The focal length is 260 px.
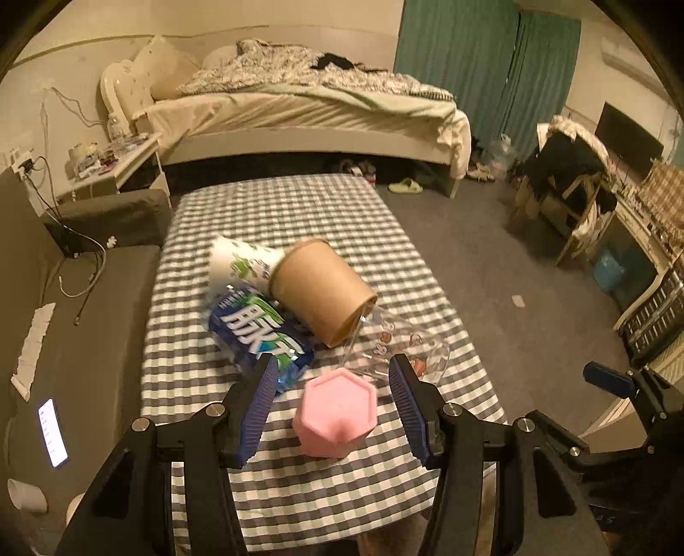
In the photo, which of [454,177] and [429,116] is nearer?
[429,116]

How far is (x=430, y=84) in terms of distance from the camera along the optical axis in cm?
209.1

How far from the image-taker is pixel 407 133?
47.86 inches

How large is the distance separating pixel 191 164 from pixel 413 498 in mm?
1768

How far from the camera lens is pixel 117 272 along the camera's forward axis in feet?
1.830

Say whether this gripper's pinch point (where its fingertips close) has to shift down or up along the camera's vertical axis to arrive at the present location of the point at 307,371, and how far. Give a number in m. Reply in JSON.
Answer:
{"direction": "down", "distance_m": 0.046}

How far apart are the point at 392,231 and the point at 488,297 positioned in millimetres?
887

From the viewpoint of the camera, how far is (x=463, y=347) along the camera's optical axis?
0.961ft

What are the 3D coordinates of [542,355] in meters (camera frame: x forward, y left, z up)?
(0.872, -0.940, -0.277)

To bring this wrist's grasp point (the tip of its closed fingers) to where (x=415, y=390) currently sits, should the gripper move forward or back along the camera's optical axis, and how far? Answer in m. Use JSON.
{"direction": "back", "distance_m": 0.044}

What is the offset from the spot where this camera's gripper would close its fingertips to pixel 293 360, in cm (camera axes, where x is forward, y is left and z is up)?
(7.3, 3.1, -1.9)

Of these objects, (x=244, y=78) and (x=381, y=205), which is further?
(x=244, y=78)

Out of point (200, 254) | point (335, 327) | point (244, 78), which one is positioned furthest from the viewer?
point (244, 78)

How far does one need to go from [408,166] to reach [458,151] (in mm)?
444

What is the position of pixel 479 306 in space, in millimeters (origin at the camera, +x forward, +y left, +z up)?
(1012, -637, -59)

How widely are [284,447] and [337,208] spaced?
38.1 centimetres

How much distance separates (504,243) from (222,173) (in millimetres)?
1793

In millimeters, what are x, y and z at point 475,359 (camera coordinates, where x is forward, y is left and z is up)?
(283, -177, -81)

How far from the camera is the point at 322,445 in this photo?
0.517ft

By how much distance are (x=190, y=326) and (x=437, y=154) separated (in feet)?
5.153

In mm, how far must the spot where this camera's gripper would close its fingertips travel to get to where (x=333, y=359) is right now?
148

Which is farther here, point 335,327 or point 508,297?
point 508,297

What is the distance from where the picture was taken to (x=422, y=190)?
62.23 inches

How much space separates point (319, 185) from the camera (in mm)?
494

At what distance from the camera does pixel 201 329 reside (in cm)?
27.5

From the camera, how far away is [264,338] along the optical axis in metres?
0.211

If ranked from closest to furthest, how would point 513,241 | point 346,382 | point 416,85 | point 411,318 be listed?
point 346,382 → point 411,318 → point 416,85 → point 513,241
